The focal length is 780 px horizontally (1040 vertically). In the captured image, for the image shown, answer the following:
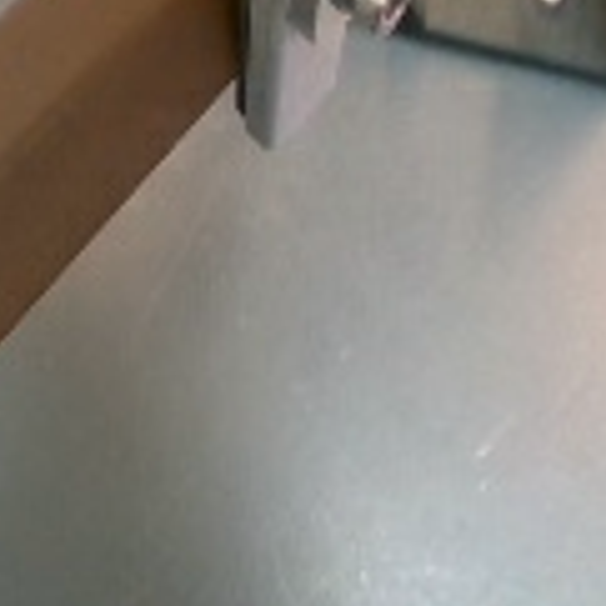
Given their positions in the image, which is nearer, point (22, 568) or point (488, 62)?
point (22, 568)

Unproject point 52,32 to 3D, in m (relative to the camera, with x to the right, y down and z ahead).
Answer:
(-0.036, -0.029, 0.106)

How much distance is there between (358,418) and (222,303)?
48 millimetres

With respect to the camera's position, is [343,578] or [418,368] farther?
[418,368]

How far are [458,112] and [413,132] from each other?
0.063ft

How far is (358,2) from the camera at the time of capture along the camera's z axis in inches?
4.38

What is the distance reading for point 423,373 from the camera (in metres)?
0.25

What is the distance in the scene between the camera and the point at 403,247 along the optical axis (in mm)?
266

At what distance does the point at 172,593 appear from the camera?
214 millimetres

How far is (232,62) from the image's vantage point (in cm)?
13.2

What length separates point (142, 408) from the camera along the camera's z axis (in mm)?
231

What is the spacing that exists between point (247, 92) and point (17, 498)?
5.10 inches

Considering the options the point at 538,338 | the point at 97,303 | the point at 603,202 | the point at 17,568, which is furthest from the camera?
the point at 603,202

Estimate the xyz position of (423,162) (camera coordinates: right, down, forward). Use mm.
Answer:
(41, -37, 280)

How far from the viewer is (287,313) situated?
0.25 meters

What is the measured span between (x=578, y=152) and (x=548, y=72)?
28 millimetres

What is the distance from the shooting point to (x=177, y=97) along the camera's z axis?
4.86 inches

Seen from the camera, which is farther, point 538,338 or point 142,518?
point 538,338

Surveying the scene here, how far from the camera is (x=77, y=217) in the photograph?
0.376ft

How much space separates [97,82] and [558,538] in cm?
17.9

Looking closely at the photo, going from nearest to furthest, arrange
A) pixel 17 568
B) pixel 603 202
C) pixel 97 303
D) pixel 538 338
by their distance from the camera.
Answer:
pixel 17 568
pixel 97 303
pixel 538 338
pixel 603 202

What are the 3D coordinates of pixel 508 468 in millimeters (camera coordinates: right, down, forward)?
(58, 35, 244)
